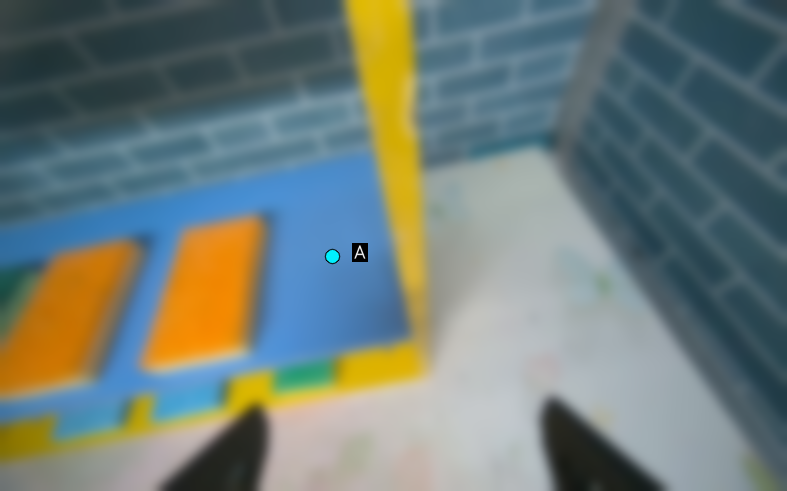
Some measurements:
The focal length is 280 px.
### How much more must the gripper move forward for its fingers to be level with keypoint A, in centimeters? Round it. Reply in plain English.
The forward offset of keypoint A from the gripper's fingertips along the tool axis is 16 centimetres.

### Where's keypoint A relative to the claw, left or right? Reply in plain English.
Horizontally, keypoint A is offset from the gripper to the left.

